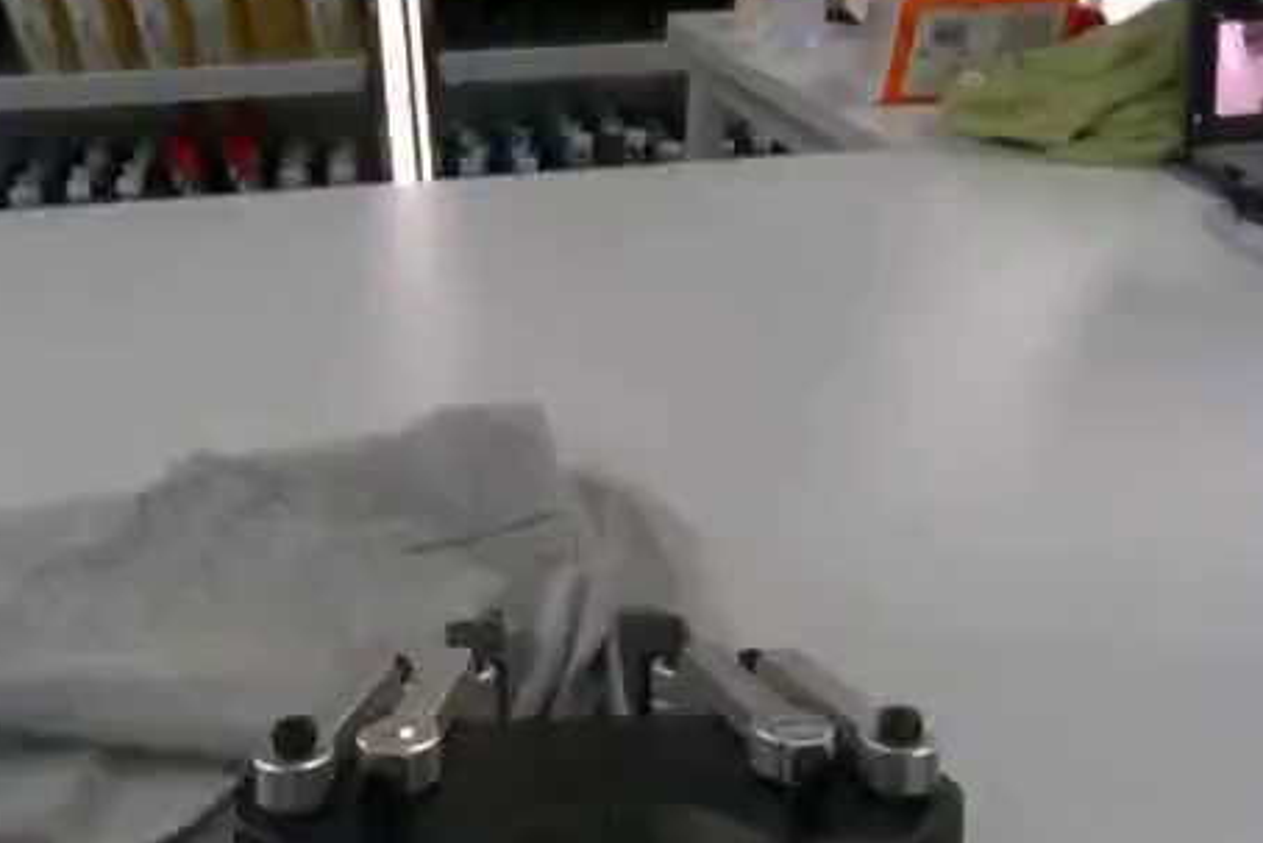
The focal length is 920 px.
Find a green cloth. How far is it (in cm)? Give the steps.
Pixel: (1080, 101)
Edges: (1061, 43), (1106, 163)
Size in the image = √((1106 − 1061)² + (163 − 43)²) = 128 px
Actual size ≈ 8.9 cm
Depth = focal length × actual size ÷ size in the image = 920 × 8.9 ÷ 128 = 64.0 cm
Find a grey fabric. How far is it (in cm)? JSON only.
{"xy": [54, 657], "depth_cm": 23.5}
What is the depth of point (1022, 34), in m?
0.725
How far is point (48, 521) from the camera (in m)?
0.290
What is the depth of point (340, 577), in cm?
26.1
